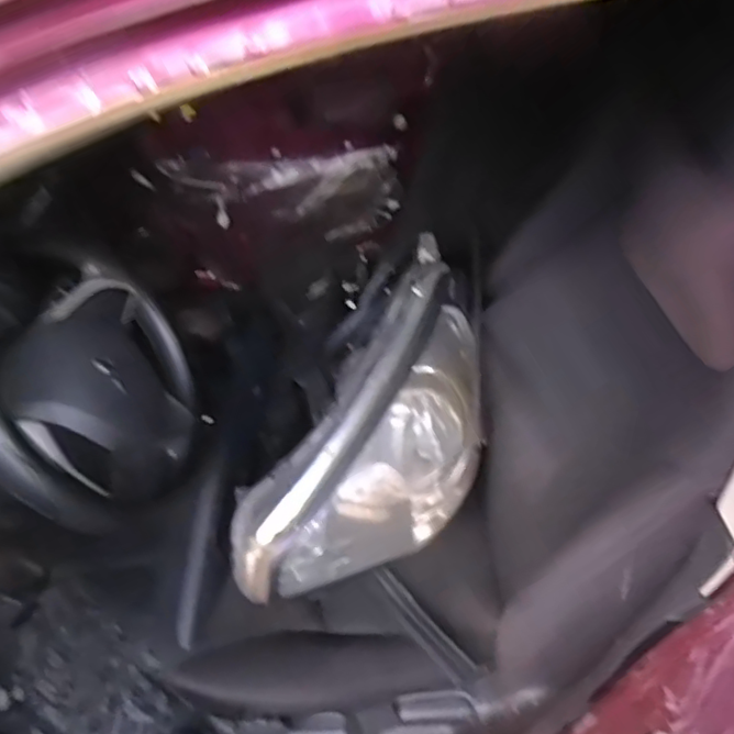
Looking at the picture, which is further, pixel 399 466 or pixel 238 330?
pixel 238 330

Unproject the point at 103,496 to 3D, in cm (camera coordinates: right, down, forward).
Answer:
(-27.9, 13.7, 71.4)

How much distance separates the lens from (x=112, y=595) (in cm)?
125.4

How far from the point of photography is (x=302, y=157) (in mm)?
1678

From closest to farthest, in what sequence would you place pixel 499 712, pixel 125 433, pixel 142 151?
pixel 125 433
pixel 499 712
pixel 142 151

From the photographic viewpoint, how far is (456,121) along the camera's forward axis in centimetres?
155.6

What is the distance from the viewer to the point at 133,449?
2.615ft

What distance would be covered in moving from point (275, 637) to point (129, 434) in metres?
0.337

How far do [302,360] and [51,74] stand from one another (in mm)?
865

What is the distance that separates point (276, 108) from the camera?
5.338ft

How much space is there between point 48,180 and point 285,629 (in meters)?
0.779

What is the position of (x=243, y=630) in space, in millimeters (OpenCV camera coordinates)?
(-162, 346, 884)

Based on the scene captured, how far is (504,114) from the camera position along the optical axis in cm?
150.6

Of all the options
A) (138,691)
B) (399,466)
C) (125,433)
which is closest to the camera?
(125,433)

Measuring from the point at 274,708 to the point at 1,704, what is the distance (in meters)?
0.586

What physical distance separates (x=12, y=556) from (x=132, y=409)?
739 mm

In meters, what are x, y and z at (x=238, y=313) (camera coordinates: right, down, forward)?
(-0.248, -0.103, 1.306)

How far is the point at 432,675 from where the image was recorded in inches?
35.57

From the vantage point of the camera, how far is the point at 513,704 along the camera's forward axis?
2.852 ft

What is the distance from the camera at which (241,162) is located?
5.495 ft

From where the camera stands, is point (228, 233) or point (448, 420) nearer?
point (448, 420)

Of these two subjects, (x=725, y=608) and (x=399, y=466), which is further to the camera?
(x=399, y=466)

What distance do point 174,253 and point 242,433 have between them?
83.3 centimetres
